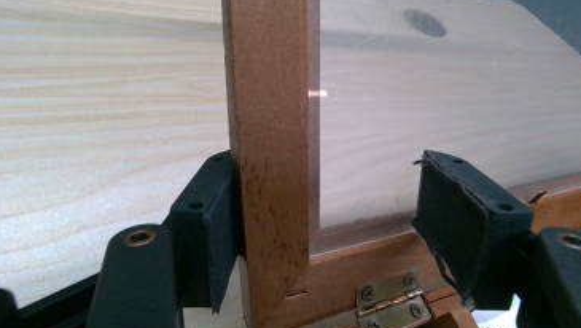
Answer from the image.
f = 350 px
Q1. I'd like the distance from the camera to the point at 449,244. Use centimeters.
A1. 8.4

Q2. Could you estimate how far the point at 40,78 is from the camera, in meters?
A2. 0.181

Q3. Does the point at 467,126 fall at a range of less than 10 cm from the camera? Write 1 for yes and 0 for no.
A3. 0

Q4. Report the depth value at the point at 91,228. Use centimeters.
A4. 14.4

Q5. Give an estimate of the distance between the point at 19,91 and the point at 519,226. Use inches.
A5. 8.4

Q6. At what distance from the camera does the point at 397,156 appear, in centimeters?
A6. 21.9

